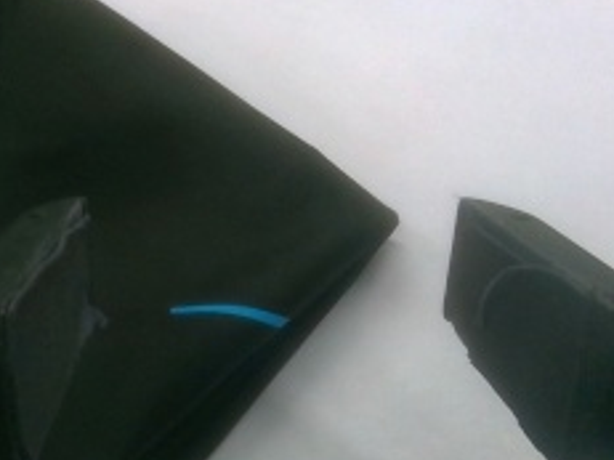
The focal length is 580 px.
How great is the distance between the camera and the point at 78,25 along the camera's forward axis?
0.611ft

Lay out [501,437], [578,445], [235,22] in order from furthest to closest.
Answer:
[235,22], [501,437], [578,445]

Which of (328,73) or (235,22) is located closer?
(328,73)

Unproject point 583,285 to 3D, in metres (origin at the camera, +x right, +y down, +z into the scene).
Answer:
(0.030, 0.006, 0.070)

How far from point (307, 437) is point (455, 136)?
0.439ft

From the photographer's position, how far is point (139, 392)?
0.495ft

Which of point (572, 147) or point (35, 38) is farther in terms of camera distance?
point (572, 147)

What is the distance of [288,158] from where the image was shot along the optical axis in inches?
7.39

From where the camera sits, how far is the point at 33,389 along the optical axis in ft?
0.23

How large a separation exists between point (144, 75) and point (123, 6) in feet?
0.64

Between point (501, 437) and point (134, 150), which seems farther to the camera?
point (134, 150)

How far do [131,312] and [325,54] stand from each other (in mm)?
174

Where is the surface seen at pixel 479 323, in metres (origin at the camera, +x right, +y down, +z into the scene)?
(0.025, 0.013, 0.090)

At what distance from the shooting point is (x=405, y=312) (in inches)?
7.05

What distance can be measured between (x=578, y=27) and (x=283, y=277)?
8.04 inches

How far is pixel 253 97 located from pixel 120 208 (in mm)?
103

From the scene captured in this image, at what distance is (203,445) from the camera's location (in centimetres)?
15.2

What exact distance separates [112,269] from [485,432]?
11.2cm

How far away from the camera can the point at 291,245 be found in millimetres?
177

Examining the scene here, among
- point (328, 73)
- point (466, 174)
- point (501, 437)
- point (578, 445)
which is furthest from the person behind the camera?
point (328, 73)

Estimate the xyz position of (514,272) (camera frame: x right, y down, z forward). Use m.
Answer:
(0.027, 0.005, 0.082)

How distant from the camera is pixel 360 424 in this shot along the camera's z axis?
0.16 m

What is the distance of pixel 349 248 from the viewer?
0.18m
